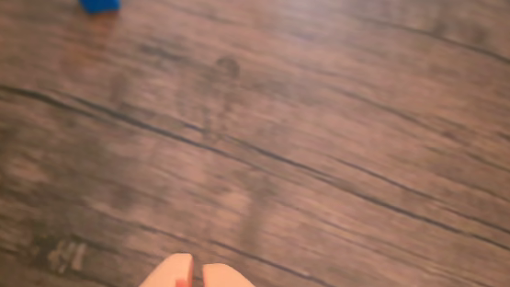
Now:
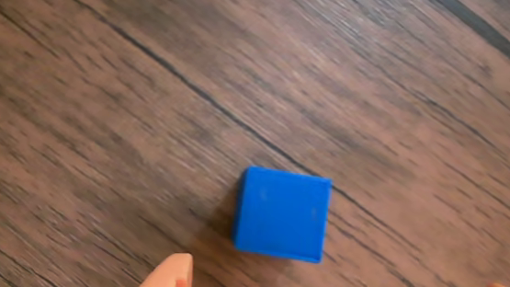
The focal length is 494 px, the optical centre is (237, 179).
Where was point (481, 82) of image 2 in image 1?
out of view
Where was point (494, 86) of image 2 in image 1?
out of view
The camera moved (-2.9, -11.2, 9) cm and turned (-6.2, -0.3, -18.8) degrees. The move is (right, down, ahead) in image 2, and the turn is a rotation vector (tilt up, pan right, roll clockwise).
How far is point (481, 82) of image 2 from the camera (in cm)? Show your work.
Match in image 1: out of view, so can't triangulate
Estimated depth: about 14.2 cm
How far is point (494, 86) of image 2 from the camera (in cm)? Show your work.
Match in image 1: out of view, so can't triangulate
Estimated depth: about 14.2 cm
